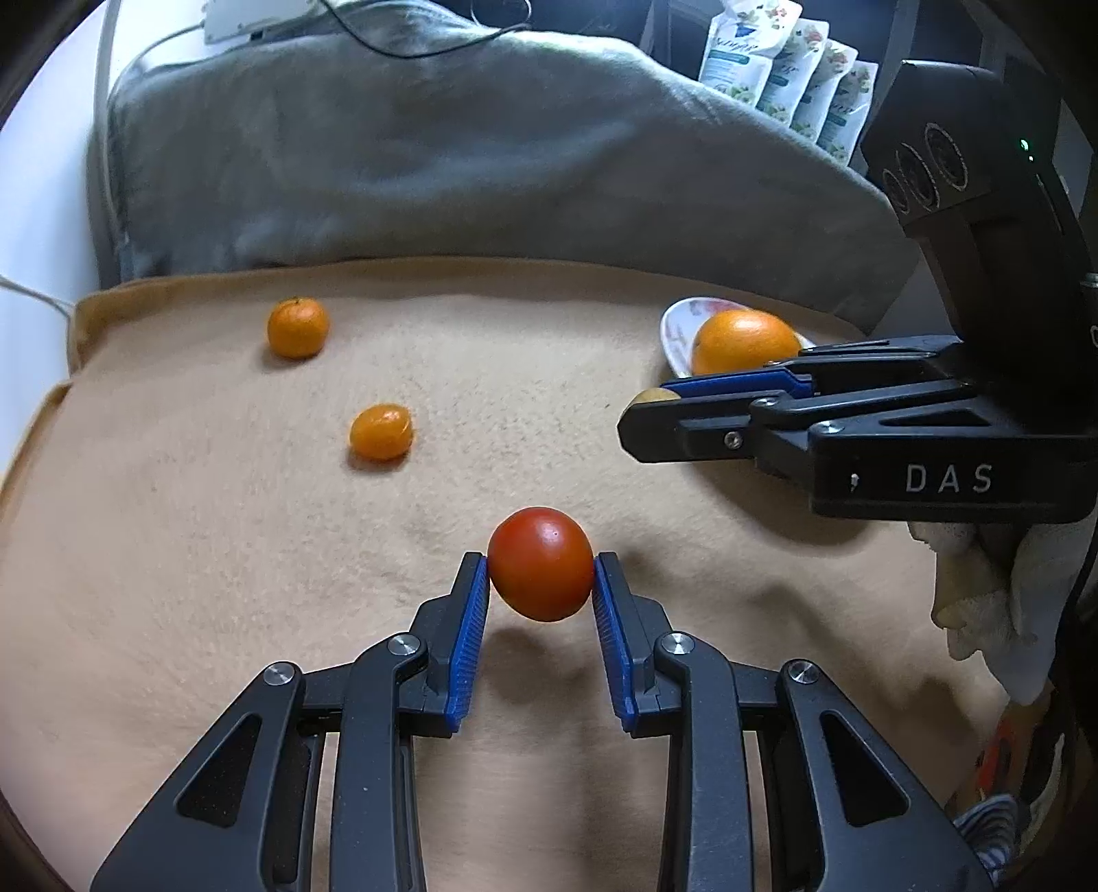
What does the tomato measure across?
roughly 2.9 cm
What distance is the tomato from the camera at?
roughly 10.7 cm
